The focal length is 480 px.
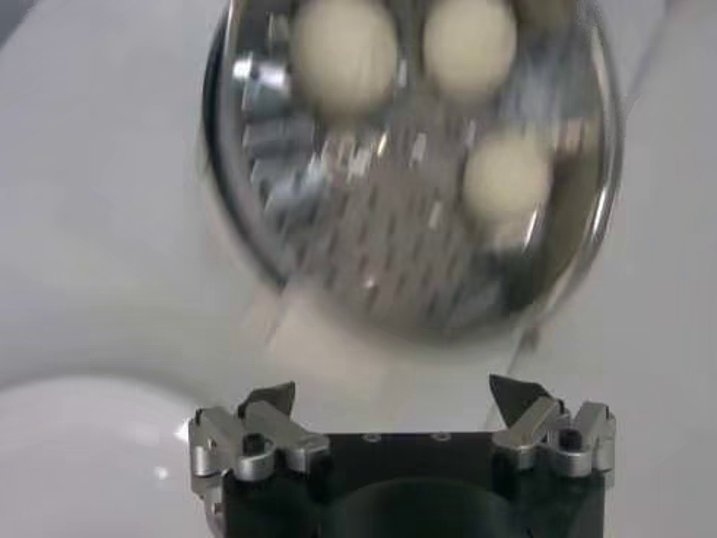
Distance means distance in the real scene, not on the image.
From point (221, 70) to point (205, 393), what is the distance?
0.289m

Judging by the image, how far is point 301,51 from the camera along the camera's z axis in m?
0.310

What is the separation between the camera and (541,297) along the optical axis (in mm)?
338

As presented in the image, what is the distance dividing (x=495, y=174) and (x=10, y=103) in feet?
1.273

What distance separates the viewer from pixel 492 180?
1.220ft

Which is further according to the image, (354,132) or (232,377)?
(232,377)

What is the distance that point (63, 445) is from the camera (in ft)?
1.303

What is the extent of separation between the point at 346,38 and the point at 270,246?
0.444ft

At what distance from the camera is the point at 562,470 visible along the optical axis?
146mm

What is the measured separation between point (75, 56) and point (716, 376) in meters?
0.716

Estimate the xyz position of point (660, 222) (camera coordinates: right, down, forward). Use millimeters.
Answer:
(349, -53, 542)

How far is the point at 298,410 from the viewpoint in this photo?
485mm

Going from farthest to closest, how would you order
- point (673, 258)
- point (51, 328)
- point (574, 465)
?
1. point (673, 258)
2. point (51, 328)
3. point (574, 465)

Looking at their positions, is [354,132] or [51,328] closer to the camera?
[354,132]

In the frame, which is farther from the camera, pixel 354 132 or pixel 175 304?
pixel 175 304

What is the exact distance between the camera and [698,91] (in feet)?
1.937

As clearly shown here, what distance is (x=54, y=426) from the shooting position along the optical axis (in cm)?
39.3

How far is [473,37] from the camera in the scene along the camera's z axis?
0.336m

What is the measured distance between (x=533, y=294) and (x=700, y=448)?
0.355 m

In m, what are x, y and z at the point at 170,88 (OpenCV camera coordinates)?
(-0.168, -0.161, 0.437)

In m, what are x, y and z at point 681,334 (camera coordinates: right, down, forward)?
(0.360, 0.072, 0.520)

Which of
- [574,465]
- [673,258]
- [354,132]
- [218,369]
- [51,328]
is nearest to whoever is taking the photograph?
[574,465]

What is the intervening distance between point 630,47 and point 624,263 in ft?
1.113
